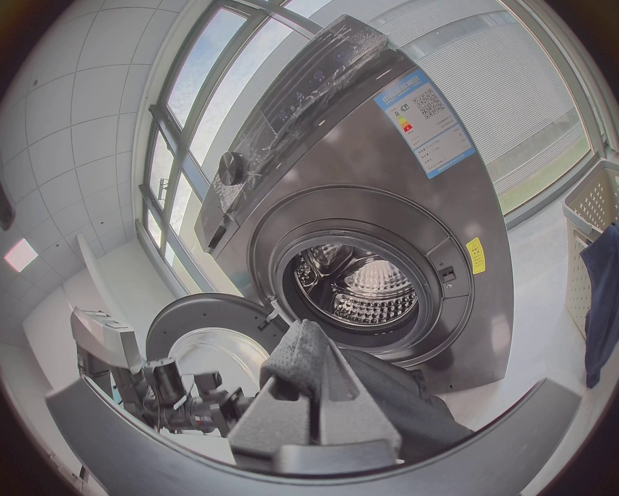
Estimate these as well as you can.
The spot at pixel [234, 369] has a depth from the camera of 31.5 cm.
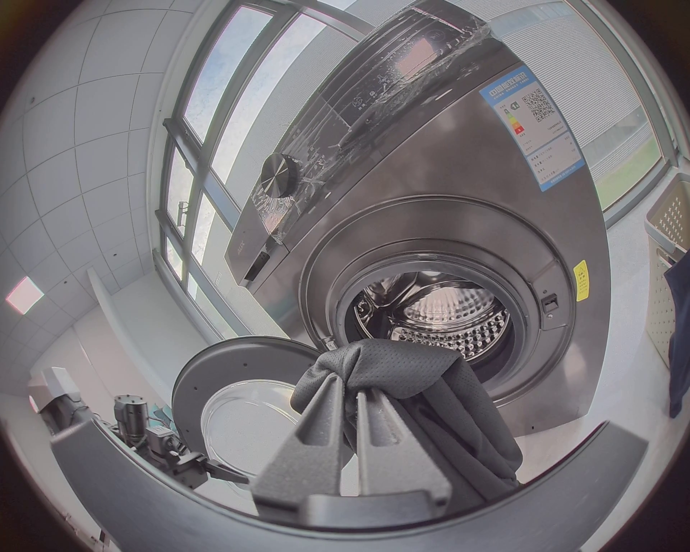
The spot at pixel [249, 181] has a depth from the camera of 123.2 cm.
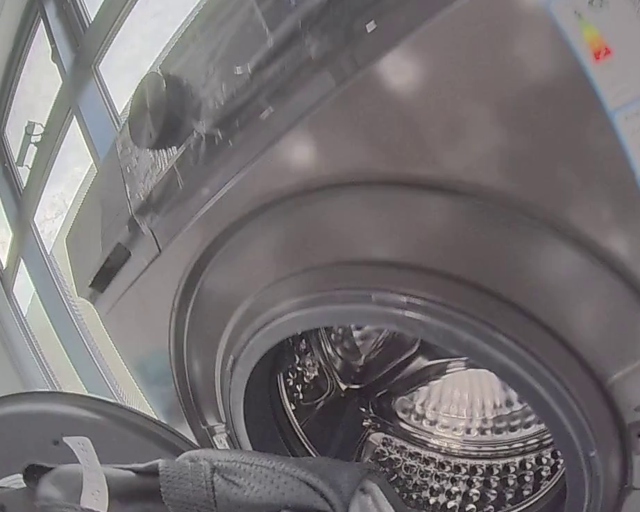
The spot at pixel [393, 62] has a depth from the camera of 16.7 cm.
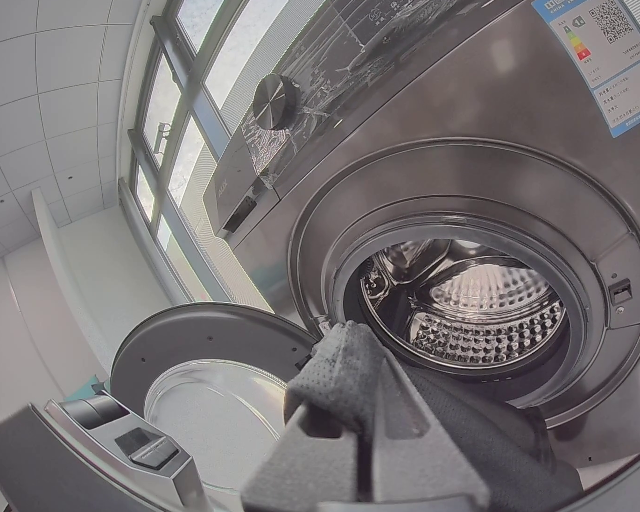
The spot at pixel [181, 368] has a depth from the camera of 35.6 cm.
